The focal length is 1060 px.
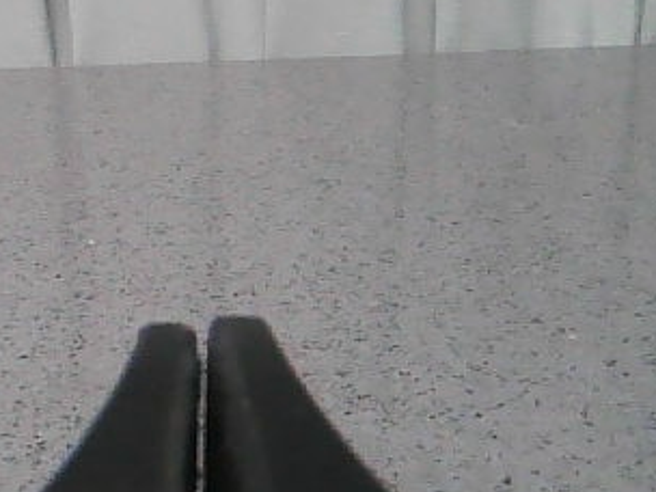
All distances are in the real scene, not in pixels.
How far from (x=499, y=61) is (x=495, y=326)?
0.382 meters

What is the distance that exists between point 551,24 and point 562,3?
0.68 inches

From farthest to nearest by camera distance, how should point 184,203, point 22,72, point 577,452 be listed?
point 22,72
point 184,203
point 577,452

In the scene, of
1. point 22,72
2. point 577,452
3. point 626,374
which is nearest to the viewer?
point 577,452

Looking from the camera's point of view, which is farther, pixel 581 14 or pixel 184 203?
pixel 581 14

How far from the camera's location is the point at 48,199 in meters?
0.536

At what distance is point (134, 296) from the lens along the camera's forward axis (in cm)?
44.0

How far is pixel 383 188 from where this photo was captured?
552 millimetres

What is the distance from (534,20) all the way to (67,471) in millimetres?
748

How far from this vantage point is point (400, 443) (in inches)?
13.81

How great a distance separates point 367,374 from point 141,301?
105 millimetres

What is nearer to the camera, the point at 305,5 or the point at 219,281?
the point at 219,281

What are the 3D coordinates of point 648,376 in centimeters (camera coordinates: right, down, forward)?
(10.8, 4.4, 39.0)

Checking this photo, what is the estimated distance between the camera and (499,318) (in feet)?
1.396

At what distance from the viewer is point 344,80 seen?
71.9 cm

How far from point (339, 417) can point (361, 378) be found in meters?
0.025

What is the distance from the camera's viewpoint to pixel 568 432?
1.171ft

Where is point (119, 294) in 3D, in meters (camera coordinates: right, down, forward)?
(-0.087, 0.021, 0.442)

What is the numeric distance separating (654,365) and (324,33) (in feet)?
1.439

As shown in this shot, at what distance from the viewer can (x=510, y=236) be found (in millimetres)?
497

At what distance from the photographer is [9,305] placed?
0.431m

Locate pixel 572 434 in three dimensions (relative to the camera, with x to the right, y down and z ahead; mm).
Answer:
(76, 59, 357)

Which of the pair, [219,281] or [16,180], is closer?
[219,281]
